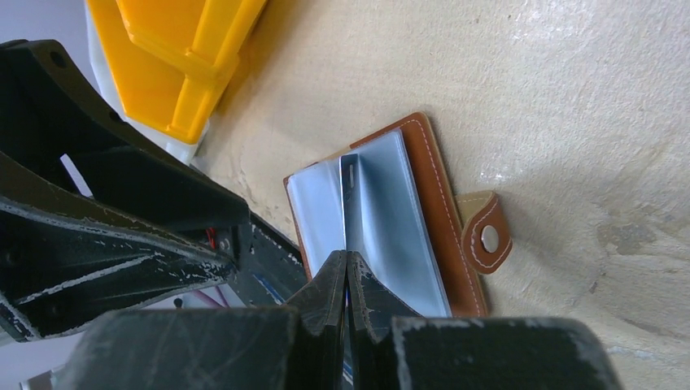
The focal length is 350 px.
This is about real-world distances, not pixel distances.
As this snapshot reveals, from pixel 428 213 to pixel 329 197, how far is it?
7.6cm

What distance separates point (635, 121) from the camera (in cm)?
10.7

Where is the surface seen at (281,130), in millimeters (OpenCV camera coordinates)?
(-55, -54, 275)

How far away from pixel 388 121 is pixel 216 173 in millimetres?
294

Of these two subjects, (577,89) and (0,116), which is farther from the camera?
(0,116)

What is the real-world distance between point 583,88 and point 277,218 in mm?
257

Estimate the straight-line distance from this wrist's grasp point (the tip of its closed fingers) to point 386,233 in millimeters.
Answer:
47

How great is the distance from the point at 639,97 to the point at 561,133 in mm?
24

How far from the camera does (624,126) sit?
0.109 metres

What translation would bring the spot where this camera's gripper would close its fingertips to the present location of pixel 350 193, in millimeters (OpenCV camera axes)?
(1, -30, 46)

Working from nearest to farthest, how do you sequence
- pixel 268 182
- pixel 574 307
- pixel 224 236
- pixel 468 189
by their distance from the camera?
1. pixel 574 307
2. pixel 468 189
3. pixel 268 182
4. pixel 224 236

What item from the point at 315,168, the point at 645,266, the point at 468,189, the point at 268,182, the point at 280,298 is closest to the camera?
the point at 645,266

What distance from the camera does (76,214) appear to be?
126mm

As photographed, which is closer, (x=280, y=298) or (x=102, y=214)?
(x=102, y=214)

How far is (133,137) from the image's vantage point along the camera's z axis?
173 millimetres

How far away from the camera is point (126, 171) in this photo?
0.174 metres

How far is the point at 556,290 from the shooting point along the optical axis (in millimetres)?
139

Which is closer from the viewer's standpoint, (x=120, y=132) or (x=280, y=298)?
(x=120, y=132)

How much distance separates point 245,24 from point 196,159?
11.53 inches

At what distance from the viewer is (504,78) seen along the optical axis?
134 millimetres

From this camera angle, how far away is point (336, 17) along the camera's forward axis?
197mm

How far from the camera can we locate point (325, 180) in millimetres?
225

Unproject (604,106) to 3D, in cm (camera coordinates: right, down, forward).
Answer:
(8.1, -3.0, 11.2)

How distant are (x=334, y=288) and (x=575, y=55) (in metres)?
0.107

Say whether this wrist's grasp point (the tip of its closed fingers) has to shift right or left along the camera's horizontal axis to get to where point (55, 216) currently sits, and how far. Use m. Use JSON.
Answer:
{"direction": "left", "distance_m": 0.101}

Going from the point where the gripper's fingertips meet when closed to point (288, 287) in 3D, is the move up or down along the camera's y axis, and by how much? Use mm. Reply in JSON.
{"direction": "down", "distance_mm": 56}

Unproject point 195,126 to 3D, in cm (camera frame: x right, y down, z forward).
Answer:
(-14.6, -6.9, 32.8)
